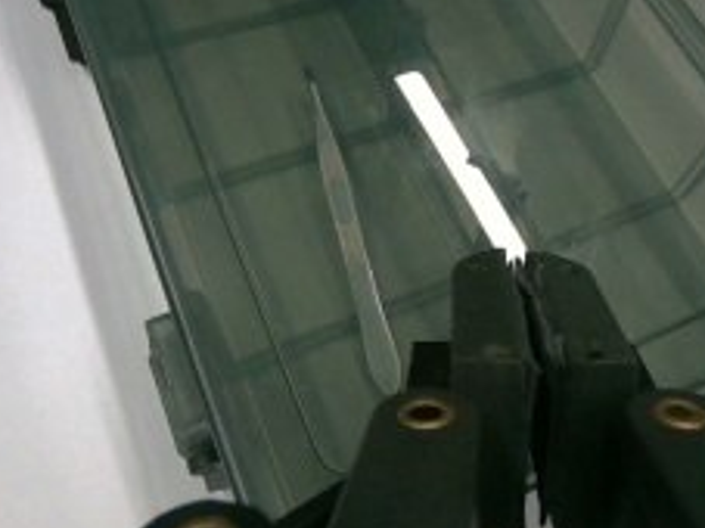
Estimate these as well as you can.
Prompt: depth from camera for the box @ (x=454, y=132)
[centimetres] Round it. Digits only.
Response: 18

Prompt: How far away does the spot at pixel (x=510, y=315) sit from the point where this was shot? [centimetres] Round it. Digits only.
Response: 9

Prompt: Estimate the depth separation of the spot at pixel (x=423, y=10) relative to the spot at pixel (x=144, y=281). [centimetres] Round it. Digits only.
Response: 4

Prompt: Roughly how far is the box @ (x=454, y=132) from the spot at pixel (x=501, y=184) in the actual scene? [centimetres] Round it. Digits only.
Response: 2

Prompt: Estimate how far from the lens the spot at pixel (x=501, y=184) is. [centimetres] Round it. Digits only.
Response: 18

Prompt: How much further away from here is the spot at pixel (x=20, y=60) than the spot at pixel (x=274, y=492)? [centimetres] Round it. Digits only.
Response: 6

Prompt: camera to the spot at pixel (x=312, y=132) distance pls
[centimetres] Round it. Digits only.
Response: 18

